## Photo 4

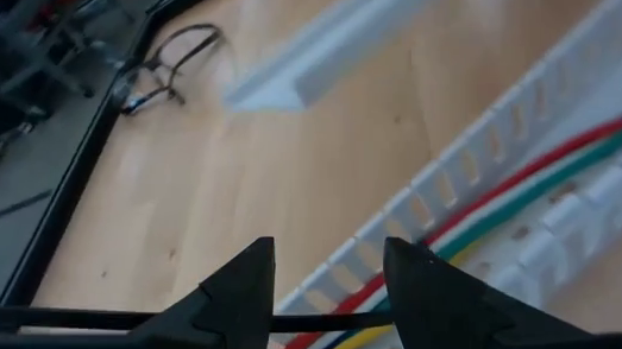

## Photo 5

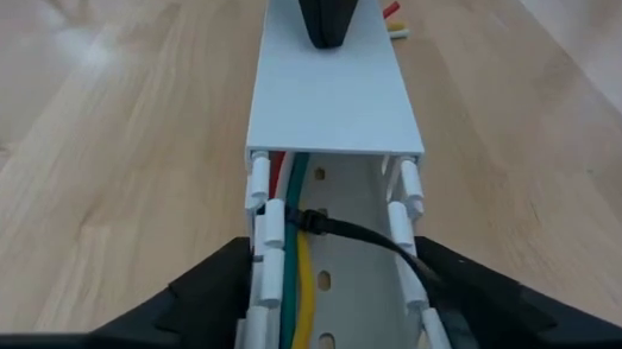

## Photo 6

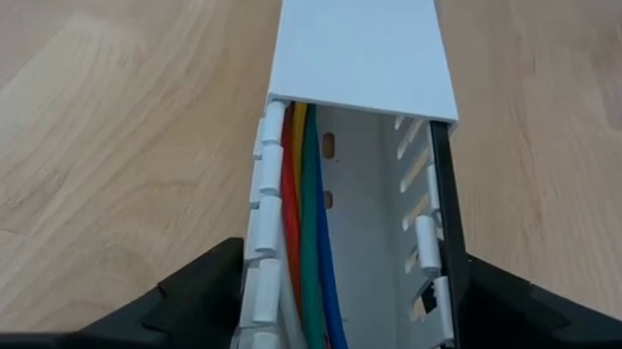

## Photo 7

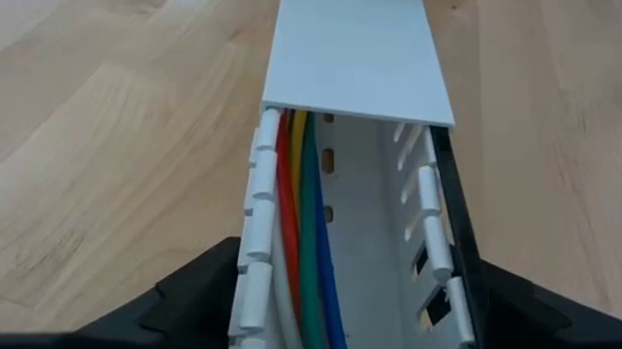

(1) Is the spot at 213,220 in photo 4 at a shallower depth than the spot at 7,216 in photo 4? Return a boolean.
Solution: true
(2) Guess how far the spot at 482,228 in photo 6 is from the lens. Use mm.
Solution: around 140 millimetres
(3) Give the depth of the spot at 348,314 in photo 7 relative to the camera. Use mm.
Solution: around 111 millimetres
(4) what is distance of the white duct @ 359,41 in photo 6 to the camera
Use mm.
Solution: around 115 millimetres
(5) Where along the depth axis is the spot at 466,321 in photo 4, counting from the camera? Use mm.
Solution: around 65 millimetres
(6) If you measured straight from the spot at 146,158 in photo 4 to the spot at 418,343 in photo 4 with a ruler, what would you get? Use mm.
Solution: around 335 millimetres
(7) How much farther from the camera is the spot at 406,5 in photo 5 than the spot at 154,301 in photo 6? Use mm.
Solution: 225 millimetres
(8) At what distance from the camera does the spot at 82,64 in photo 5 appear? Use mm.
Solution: around 213 millimetres
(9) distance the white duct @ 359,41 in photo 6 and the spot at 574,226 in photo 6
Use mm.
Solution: around 109 millimetres
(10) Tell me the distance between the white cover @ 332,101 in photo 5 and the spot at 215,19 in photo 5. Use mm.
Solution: around 173 millimetres
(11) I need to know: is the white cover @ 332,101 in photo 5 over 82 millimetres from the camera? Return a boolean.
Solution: true
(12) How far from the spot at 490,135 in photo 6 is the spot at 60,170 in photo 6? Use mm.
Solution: around 169 millimetres
